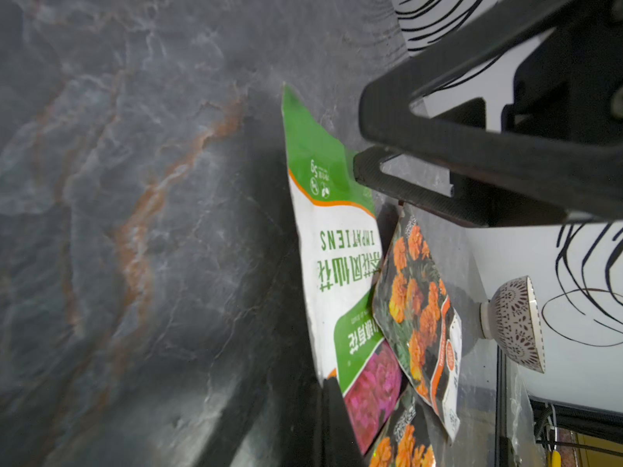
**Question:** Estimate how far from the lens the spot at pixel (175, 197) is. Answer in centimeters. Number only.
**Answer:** 8.7

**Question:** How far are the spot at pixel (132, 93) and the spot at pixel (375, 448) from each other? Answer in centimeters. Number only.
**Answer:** 17.5

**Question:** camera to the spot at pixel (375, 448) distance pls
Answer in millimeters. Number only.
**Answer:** 132

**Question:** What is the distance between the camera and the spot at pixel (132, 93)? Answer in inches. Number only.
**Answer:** 3.3

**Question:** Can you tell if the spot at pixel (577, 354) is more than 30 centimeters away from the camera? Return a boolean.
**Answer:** True

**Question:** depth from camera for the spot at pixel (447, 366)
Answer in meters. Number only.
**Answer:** 0.214

